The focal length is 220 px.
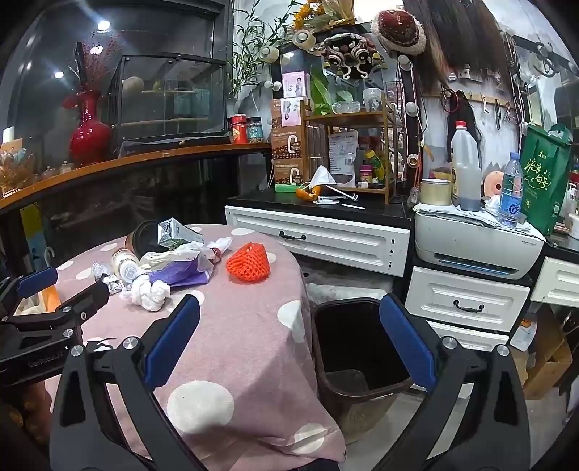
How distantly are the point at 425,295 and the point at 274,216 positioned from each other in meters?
0.593

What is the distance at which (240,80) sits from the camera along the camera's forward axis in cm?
112.4

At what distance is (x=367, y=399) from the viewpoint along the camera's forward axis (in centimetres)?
29.3

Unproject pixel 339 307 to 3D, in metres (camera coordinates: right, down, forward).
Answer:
(0.131, 0.196, 0.571)

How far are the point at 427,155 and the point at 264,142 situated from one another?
0.836 m

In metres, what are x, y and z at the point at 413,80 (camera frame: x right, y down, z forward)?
(0.497, -0.620, 0.639)

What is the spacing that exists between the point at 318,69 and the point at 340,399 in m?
1.089

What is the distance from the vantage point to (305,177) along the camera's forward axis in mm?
885

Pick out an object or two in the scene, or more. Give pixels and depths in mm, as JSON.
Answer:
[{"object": "printer", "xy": [474, 243], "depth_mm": 422}, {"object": "dark bin", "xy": [356, 359], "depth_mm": 627}]

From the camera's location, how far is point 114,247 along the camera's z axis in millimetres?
578

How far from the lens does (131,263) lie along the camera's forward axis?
332 mm

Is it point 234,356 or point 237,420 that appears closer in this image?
point 237,420

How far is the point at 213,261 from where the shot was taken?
1.466 ft

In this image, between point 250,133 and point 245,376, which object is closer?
point 245,376

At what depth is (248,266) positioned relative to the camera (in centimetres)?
37.5

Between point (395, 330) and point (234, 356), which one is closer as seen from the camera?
point (395, 330)

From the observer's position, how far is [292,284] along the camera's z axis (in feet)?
1.212

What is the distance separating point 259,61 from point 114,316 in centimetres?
140.5
